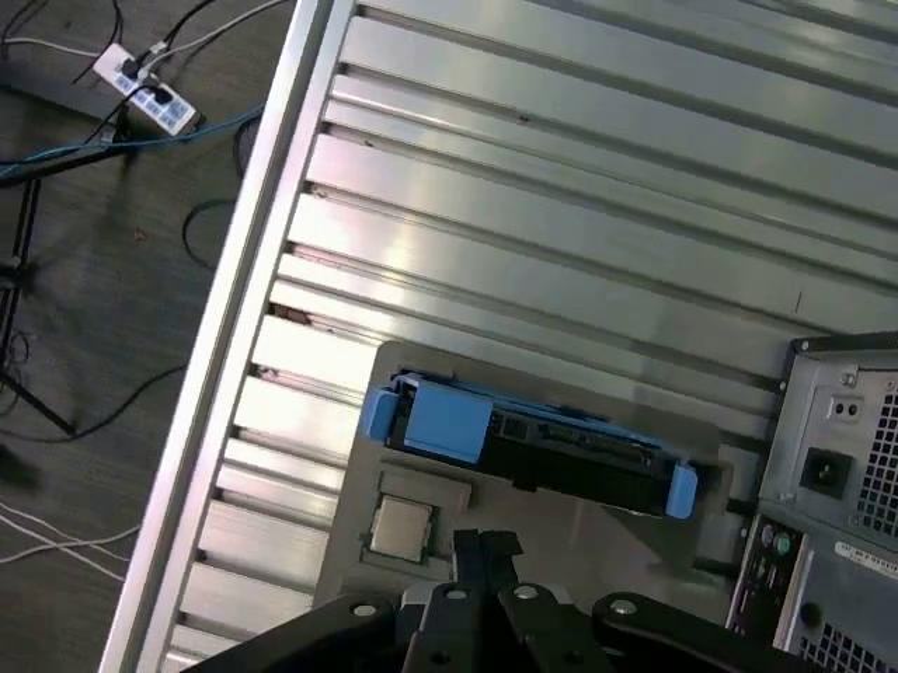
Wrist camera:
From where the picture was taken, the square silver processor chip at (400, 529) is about 32.7 cm away.
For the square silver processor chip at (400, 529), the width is 3.3 cm.
